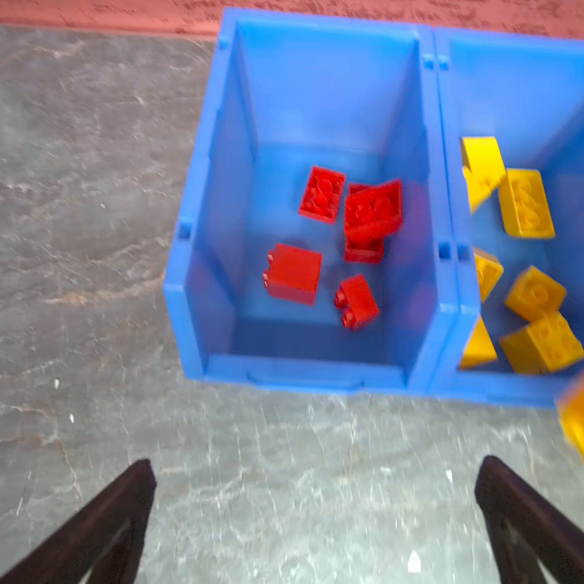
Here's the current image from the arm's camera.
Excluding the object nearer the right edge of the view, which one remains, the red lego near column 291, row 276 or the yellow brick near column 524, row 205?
the red lego

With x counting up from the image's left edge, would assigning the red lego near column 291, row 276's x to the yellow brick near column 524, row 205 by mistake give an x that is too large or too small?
too small

